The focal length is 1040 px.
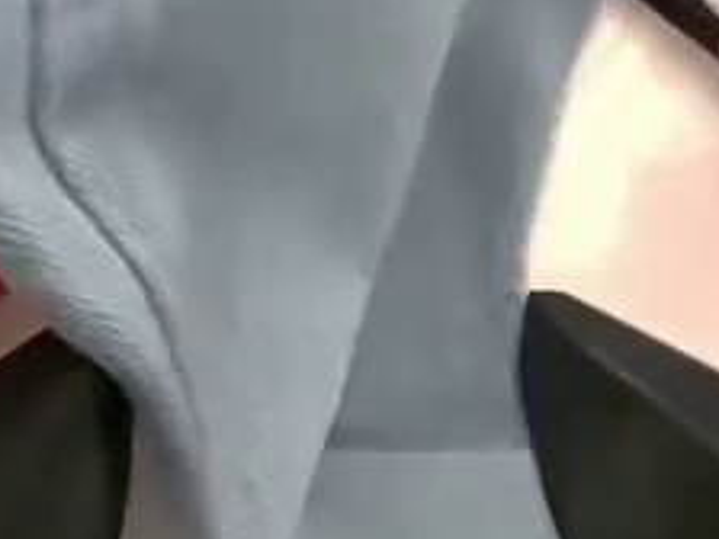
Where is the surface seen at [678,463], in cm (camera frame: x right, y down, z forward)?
(2.2, 1.3, 7.8)

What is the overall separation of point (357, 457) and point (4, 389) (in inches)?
8.68

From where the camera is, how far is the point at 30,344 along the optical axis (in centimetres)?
8.8

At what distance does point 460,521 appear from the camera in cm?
29.8

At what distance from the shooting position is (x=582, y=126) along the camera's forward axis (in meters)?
0.427

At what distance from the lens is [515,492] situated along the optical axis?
0.308 m

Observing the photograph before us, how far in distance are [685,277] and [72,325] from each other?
35.0cm

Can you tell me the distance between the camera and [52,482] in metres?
0.071

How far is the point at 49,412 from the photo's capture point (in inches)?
2.98

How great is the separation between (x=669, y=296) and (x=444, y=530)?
0.488ft

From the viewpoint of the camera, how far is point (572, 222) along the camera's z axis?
0.396 m

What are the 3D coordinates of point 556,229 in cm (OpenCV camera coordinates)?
(7.0, -1.6, 39.1)

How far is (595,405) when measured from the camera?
0.090m

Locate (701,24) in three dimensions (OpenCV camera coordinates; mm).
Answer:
(150, -110, 474)

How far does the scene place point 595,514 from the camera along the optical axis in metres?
0.093
